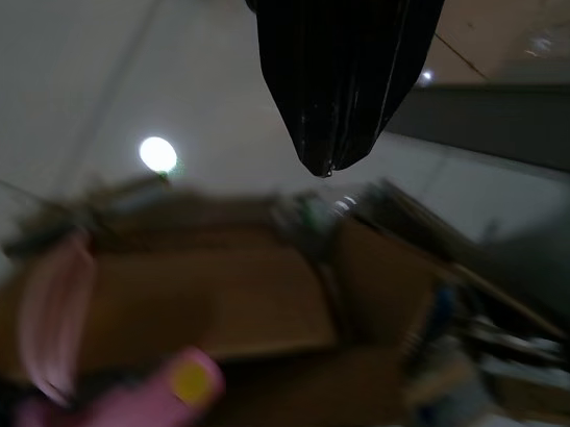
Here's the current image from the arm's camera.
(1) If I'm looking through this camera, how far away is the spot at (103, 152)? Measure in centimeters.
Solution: Maybe 65.1 cm.
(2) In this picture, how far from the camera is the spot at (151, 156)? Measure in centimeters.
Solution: Close to 67.9 cm.
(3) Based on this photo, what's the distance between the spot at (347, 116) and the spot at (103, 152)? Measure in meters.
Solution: Close to 0.644 m.
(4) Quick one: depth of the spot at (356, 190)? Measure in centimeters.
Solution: Its depth is about 80.6 cm.
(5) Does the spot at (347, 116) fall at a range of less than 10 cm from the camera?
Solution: yes
